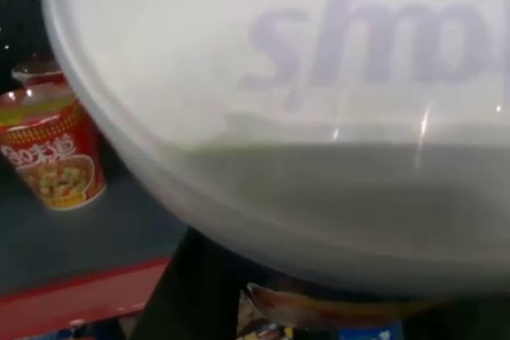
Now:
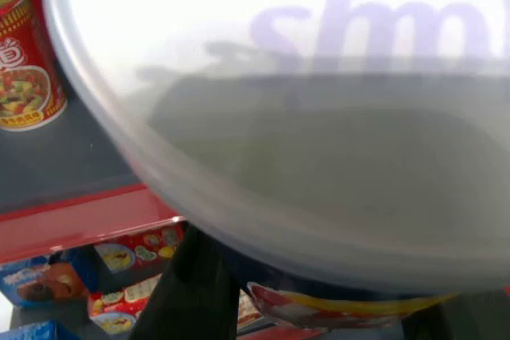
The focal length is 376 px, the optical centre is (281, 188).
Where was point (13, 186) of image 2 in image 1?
[55, 259]
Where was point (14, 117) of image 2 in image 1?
[61, 198]
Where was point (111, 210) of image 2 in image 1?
[141, 282]
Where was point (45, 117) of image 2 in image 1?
[87, 197]
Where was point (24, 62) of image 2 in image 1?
[76, 152]
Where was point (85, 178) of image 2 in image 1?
[119, 252]
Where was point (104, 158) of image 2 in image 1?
[137, 234]
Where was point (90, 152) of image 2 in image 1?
[125, 229]
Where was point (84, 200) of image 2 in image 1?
[117, 273]
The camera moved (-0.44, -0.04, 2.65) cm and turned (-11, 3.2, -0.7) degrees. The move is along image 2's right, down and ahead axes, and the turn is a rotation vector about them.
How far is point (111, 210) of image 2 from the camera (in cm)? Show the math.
Match in image 1: (141, 282)
Lens distortion: small
Corrected for the turn = (141, 282) rotated by (11, -3.2, 0.7) degrees = (120, 207)
Parallax in x = 120 - 111 = 9 px, too small to triangulate
Estimated depth ≈ 29.2 cm
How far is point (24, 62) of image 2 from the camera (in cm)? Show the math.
Match in image 1: (76, 152)
Lens distortion: small
Corrected for the turn = (76, 152) rotated by (11, -3.2, 0.7) degrees = (40, 71)
Parallax in x = 40 - 24 = 16 px
Pixels from centre = 40 - 281 = -241 px
Depth = (focal length × move right - pixels from centre × move ahead) / parallax = (376 × (-0.44) - (-241) × 2.65) / 16 = (-165.44 - (-638.65)) / 16 = 473.21 / 16 = 29.6 cm
